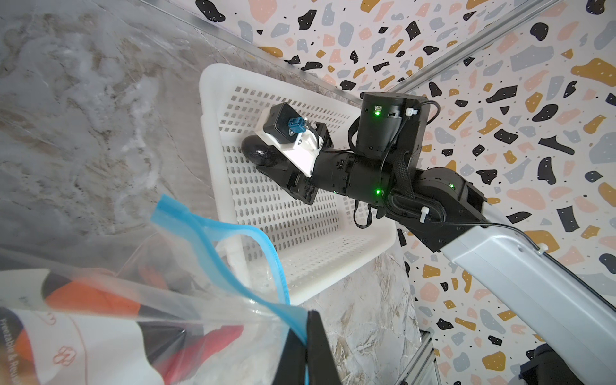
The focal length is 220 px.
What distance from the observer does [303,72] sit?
53.9 cm

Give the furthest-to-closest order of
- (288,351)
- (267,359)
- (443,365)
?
(443,365)
(267,359)
(288,351)

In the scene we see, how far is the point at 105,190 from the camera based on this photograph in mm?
233

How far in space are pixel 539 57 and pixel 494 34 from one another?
0.11m

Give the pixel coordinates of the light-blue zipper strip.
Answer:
(278,269)

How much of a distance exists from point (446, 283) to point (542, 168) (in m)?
0.36

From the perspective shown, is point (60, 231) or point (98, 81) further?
point (98, 81)

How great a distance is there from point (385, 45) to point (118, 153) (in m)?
0.58

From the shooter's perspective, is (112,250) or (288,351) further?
(112,250)

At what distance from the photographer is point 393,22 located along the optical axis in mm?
471

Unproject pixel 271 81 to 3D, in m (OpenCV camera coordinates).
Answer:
(-0.044, -0.149, 0.284)

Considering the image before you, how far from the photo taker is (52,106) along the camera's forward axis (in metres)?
0.22

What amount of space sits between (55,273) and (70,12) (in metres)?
0.27

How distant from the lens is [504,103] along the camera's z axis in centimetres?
55.1

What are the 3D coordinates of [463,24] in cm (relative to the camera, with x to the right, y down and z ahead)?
(37.9, -39.8, 51.5)

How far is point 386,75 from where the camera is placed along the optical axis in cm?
63.9

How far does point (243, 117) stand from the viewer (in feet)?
0.99

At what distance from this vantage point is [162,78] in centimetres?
29.6
